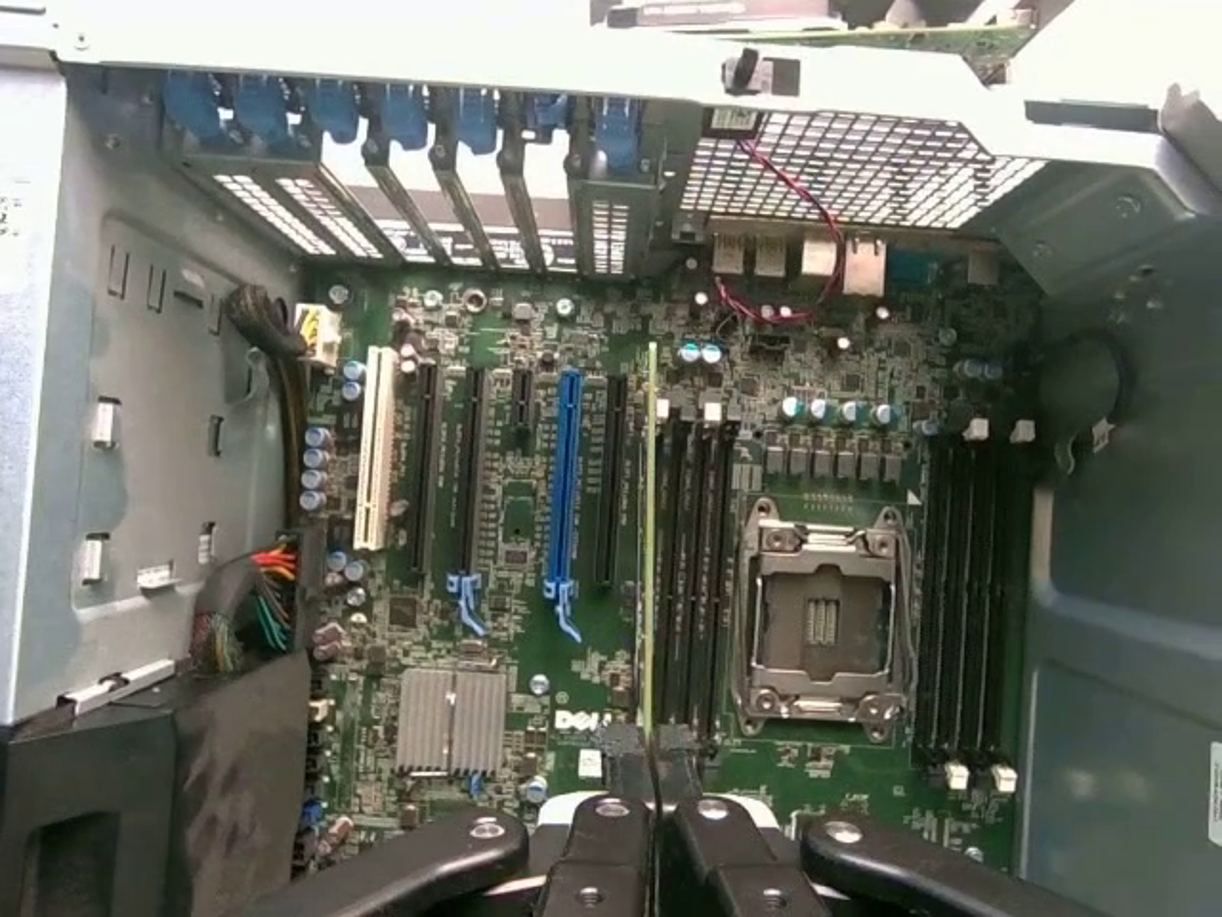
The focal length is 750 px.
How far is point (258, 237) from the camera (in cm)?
29.0
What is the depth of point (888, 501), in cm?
33.1
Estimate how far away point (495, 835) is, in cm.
9.7
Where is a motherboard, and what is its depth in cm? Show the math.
Position in the image: (829, 600)
Edge pixels: (329, 555), (1022, 555)
Span in the image = 1022 - 329 = 693 px
Real span: about 30.3 cm
Distance from the camera = focal length * real span / span in the image = 750 * 30.3 / 693 = 32.8 cm
